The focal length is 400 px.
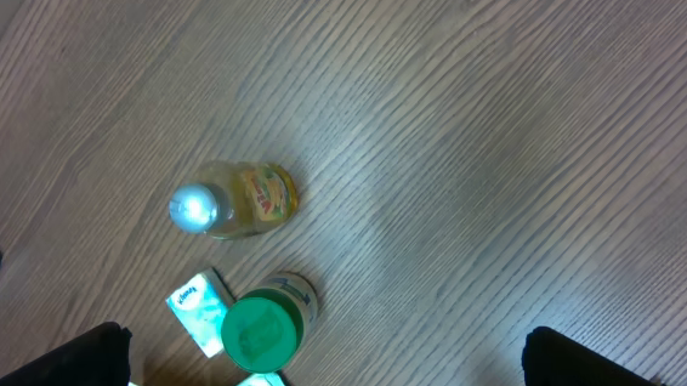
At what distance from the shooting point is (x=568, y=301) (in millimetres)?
363

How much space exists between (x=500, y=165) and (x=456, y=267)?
10.4cm

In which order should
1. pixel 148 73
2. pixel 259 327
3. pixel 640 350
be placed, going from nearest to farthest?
pixel 259 327, pixel 640 350, pixel 148 73

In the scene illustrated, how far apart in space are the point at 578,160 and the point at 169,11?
426 millimetres

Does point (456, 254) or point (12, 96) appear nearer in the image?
point (456, 254)

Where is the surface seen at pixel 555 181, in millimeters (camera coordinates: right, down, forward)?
(193, -10, 360)

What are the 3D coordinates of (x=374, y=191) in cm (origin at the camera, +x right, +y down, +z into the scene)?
(3.0, -0.2, 38.4)

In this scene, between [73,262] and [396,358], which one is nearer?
[396,358]

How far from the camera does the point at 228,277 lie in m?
0.411

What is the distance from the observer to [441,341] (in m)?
0.382

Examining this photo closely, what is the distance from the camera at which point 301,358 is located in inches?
15.89

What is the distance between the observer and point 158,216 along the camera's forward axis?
41.9 cm

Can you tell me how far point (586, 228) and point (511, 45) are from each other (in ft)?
0.589

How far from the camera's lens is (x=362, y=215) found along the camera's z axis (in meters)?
0.387

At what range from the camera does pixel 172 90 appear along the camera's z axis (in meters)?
0.409

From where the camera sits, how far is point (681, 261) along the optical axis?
347mm

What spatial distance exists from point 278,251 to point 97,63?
28.3 centimetres

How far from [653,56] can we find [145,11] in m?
0.485

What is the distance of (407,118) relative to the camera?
0.376 metres

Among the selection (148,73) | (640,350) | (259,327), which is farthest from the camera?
(148,73)

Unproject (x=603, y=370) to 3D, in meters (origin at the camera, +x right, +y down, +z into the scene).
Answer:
(0.047, 0.032, 0.071)

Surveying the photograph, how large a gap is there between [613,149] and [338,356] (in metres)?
0.323

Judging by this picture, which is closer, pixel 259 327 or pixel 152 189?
pixel 259 327
